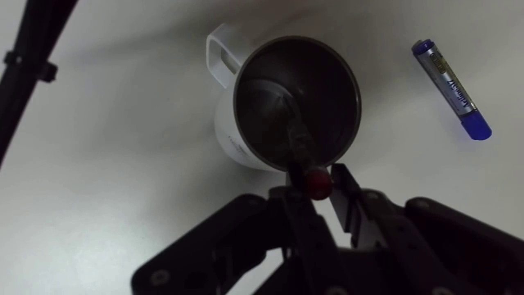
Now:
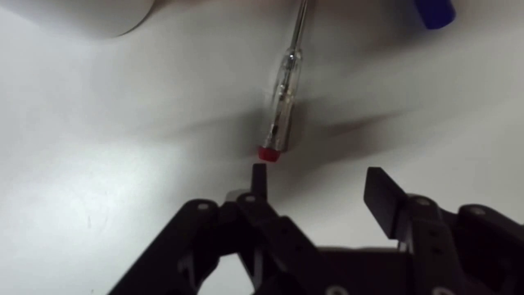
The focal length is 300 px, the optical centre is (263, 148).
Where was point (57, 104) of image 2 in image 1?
hidden
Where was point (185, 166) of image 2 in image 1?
hidden
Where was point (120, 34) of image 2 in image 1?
hidden
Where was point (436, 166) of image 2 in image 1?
hidden
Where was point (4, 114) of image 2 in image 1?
hidden
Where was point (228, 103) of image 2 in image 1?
hidden
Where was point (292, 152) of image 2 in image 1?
hidden
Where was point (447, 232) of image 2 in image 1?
on the gripper
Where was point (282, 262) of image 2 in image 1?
on the gripper
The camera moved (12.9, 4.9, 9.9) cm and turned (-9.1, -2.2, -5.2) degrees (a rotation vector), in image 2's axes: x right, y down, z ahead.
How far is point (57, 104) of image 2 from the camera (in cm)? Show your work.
In image 1: hidden, so can't triangulate
Depth by eye ≈ 18.3 cm
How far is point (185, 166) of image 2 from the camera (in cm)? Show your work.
In image 1: hidden, so can't triangulate
Depth by eye ≈ 20.6 cm
